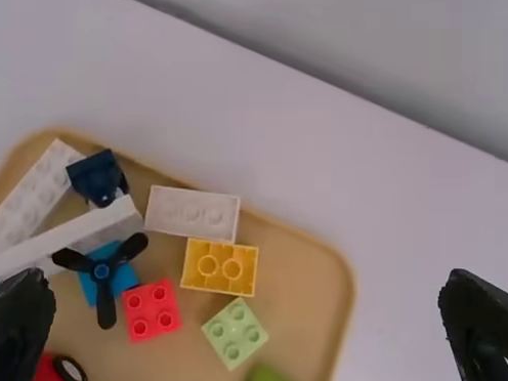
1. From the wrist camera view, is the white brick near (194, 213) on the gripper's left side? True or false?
True
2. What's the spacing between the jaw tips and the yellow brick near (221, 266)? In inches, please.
About 7.0 inches from the yellow brick near (221, 266).
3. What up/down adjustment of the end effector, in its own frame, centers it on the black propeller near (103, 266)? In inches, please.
It's 4.3 inches down in the gripper's frame.
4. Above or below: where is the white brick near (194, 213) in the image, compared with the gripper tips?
In the image, the white brick near (194, 213) is above the gripper tips.
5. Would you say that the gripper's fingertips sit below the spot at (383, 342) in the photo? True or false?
False.
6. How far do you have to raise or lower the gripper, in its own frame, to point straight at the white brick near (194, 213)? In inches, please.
It's 3.7 inches down.
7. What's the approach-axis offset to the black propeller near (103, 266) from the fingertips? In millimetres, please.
127 millimetres forward.
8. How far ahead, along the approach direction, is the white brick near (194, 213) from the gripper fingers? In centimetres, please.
Roughly 16.4 centimetres.
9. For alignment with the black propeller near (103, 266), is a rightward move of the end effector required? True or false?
False
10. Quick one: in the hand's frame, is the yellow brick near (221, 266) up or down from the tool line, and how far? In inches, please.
Shift 4.5 inches down.
